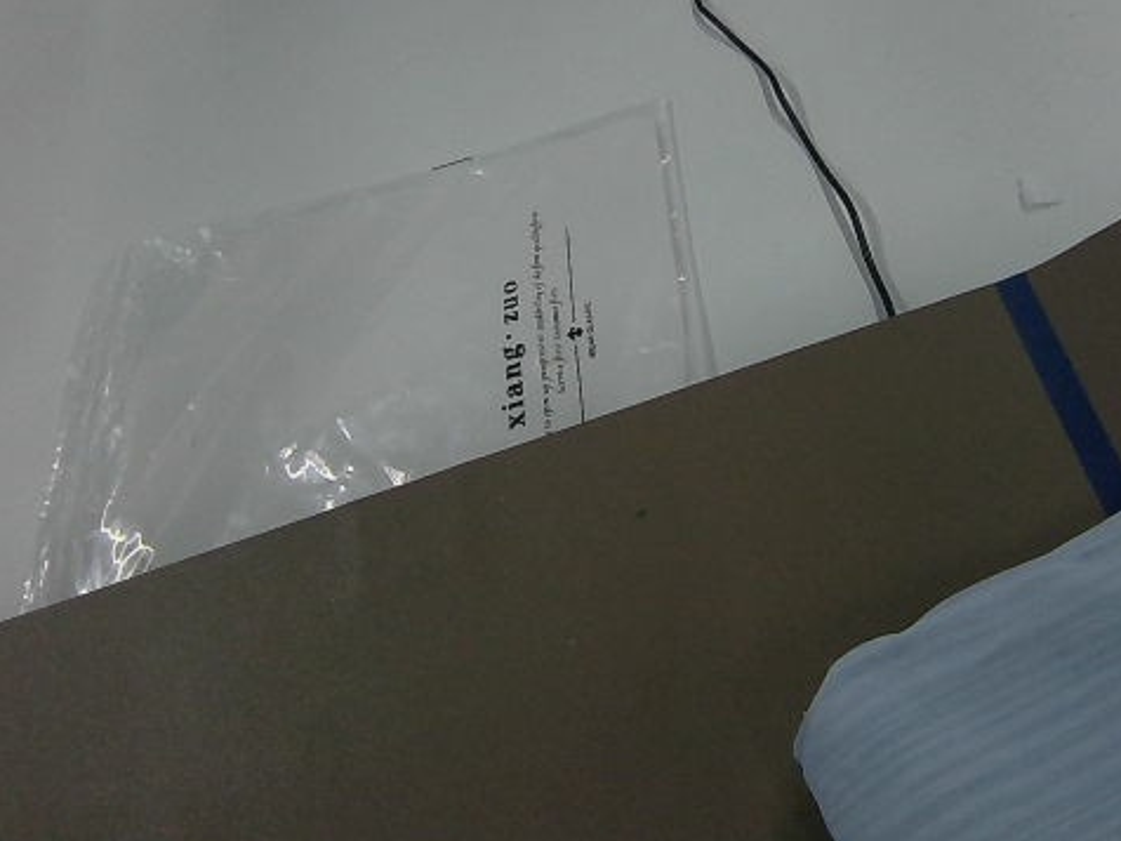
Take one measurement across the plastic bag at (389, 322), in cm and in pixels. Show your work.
True size: about 34.5 cm
Edges: (61, 435), (683, 222)
Size in pixels = sqrt((683 - 61)^2 + (435 - 222)^2) = 657 px
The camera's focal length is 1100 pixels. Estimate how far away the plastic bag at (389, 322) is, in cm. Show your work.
Depth = focal length * true size / size in pixels = 1100 * 34.5 / 657 = 57.8 cm
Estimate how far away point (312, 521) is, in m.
0.373
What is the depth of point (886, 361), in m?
0.346
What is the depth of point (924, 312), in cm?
35.2
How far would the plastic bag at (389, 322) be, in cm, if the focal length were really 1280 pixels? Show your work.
Depth = focal length * true size / size in pixels = 1280 * 34.5 / 657 = 67.2 cm
